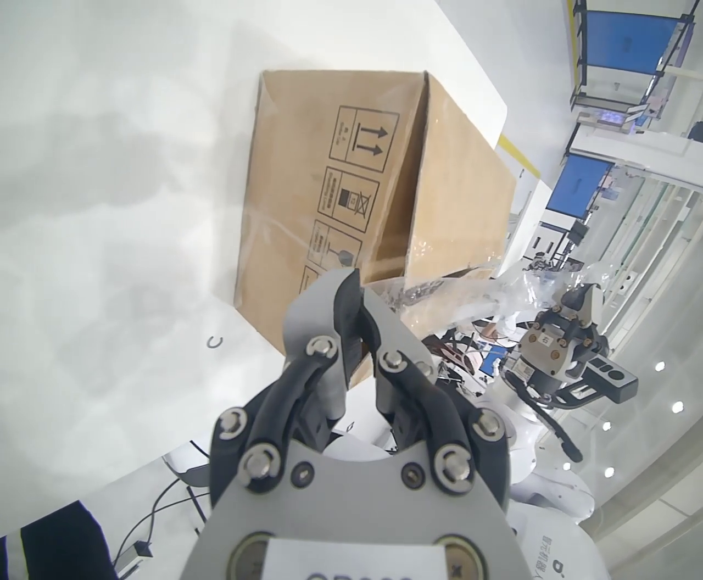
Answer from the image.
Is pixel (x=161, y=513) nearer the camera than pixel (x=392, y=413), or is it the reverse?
Pixel (x=392, y=413).
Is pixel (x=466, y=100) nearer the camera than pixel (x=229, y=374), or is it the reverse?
Pixel (x=229, y=374).
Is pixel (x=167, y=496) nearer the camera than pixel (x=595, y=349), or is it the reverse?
Pixel (x=595, y=349).
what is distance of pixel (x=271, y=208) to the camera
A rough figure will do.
Approx. 23 centimeters.
